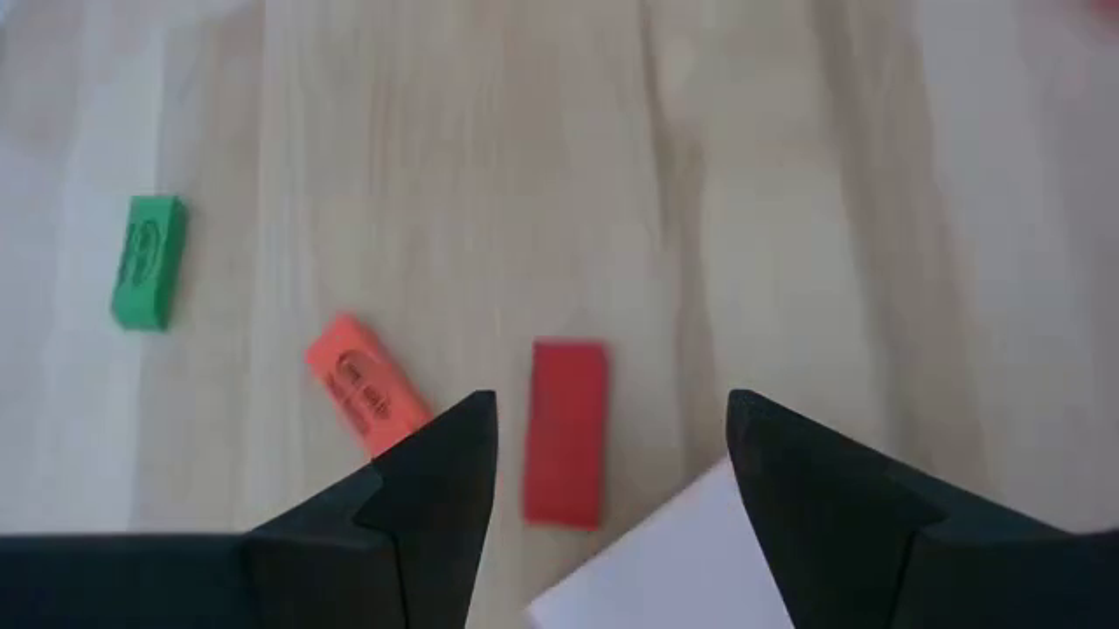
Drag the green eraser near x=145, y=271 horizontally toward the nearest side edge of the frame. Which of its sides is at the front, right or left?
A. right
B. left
B
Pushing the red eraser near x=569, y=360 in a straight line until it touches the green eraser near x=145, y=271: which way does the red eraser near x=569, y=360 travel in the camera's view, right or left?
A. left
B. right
A
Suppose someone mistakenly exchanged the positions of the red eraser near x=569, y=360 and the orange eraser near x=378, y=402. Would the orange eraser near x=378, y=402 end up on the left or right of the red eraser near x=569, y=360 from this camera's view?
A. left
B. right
B
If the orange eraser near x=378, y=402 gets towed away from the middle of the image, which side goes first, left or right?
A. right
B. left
B
